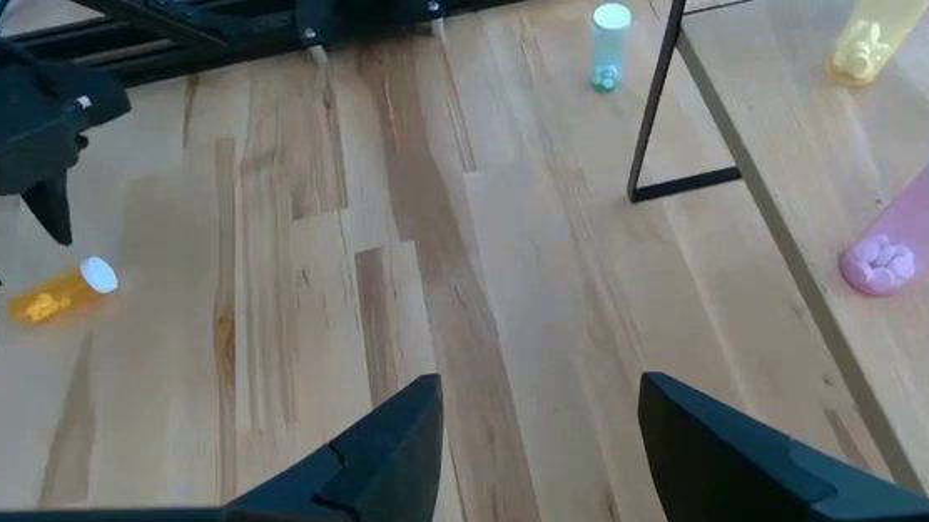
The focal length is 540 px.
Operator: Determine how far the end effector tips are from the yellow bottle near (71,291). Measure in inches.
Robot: 16.1
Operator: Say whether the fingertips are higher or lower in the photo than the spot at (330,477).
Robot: Higher.
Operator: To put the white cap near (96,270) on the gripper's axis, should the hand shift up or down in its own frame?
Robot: down
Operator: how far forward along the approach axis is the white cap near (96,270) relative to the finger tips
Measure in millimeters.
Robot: 262
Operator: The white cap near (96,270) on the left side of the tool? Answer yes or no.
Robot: Yes.
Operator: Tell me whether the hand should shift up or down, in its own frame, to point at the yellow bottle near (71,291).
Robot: down
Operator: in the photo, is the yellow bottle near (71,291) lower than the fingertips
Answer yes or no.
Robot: No.
